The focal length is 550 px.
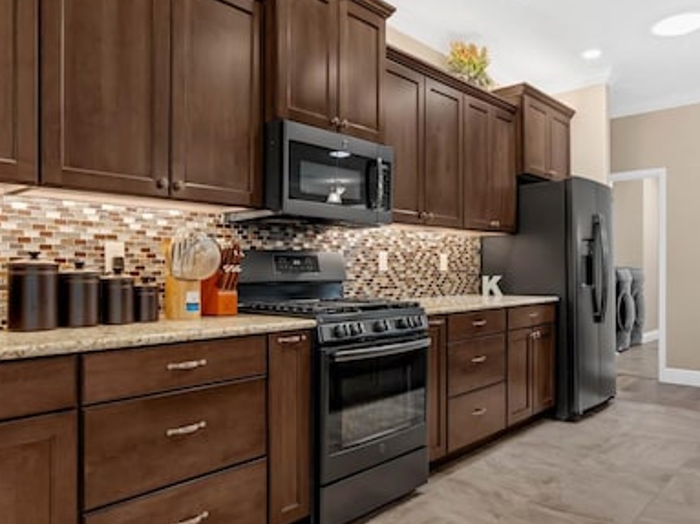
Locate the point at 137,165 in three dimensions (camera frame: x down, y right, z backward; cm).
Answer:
(-36, -79, -209)

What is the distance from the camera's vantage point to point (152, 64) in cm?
213

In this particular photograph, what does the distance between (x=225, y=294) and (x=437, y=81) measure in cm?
204

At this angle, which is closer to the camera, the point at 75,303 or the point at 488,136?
the point at 75,303

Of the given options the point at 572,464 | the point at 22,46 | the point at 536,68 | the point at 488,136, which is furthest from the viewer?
the point at 536,68

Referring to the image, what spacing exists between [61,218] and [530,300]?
9.49ft

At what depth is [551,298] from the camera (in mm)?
3935

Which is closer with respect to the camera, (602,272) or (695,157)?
(602,272)

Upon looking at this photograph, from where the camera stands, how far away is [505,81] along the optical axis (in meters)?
4.87

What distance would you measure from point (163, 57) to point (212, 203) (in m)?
0.59

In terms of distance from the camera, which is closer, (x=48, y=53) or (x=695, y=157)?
(x=48, y=53)

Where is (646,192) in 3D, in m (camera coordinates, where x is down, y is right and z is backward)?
(-0.99, 4.24, -7.93)

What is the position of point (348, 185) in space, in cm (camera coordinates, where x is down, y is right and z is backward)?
(-38, -1, -277)

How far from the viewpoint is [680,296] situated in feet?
17.3

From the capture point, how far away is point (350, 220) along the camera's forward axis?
2.77 m

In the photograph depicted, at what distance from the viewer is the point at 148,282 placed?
2.42 m

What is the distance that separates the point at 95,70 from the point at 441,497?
2.34 meters

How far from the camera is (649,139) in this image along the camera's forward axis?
18.2 feet

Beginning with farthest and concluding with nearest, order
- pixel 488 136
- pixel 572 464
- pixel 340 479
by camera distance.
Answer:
pixel 488 136 → pixel 572 464 → pixel 340 479

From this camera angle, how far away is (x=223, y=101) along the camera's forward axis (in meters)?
2.36

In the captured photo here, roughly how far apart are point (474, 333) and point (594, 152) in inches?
101

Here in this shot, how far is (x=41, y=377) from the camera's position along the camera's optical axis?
1.50 m

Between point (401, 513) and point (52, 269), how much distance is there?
1762 millimetres
